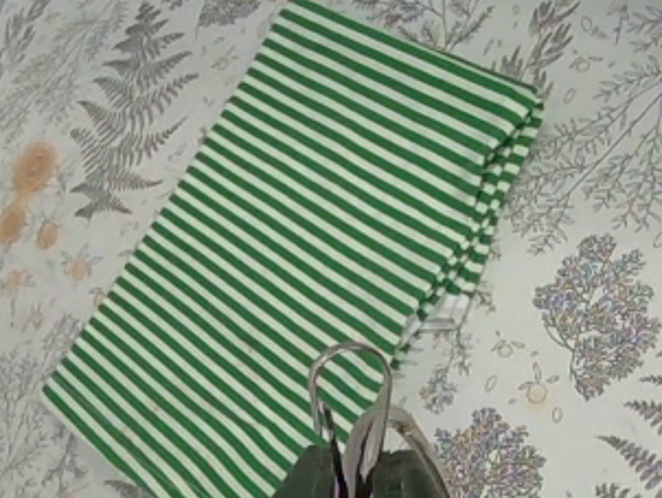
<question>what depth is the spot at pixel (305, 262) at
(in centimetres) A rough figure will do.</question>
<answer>About 45 cm</answer>
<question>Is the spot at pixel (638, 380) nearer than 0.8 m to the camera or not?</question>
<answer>Yes</answer>
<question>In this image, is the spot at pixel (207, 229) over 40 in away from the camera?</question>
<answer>No</answer>
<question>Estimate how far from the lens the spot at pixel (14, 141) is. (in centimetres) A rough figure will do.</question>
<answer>About 63 cm</answer>
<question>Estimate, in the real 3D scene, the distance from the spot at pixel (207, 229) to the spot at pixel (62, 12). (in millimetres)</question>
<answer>About 256 mm</answer>
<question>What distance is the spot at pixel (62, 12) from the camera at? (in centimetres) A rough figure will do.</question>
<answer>About 65 cm</answer>
